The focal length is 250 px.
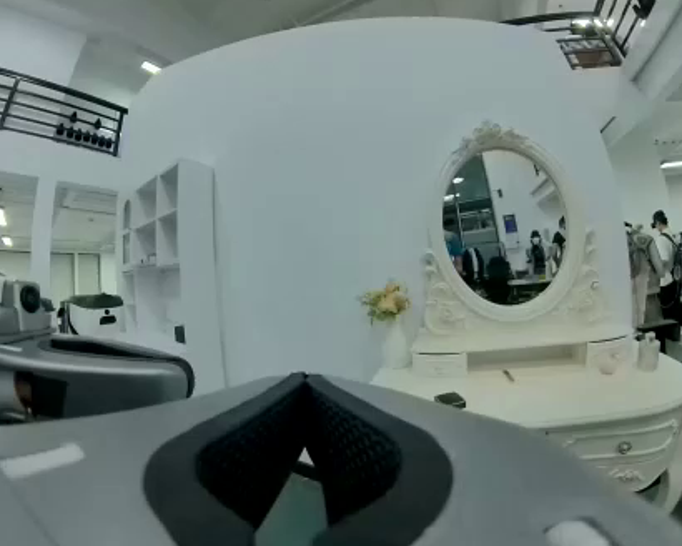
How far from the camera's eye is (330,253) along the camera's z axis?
1.116 meters

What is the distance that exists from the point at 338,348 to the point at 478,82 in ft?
4.180

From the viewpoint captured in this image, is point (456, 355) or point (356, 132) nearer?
point (456, 355)

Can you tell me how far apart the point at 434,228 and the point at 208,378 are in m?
1.469

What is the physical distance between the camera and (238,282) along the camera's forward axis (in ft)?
4.469

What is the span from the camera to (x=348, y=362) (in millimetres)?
1101

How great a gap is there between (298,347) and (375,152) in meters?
0.973

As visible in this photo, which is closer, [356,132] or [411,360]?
[411,360]

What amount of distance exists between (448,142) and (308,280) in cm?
83.7

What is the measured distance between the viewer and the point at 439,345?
0.840 metres

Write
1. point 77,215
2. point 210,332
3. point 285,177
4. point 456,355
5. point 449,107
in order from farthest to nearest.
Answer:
1. point 77,215
2. point 210,332
3. point 285,177
4. point 449,107
5. point 456,355

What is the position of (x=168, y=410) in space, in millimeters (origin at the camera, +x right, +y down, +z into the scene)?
(-52, 44, 63)

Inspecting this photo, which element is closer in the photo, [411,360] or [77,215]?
[411,360]

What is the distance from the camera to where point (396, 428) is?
0.069m

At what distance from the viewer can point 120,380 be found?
8.8 centimetres

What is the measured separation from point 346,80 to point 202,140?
1.131m

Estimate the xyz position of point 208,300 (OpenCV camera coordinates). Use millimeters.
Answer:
(-793, 176, 1387)

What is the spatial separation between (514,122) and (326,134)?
0.805 meters

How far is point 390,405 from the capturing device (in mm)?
84

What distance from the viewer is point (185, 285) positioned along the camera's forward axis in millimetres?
1256

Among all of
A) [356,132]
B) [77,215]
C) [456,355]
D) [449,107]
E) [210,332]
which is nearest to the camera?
[456,355]

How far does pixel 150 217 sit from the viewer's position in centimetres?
153.0

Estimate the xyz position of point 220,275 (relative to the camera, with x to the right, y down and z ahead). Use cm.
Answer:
(-73.5, 2.2, 142.6)
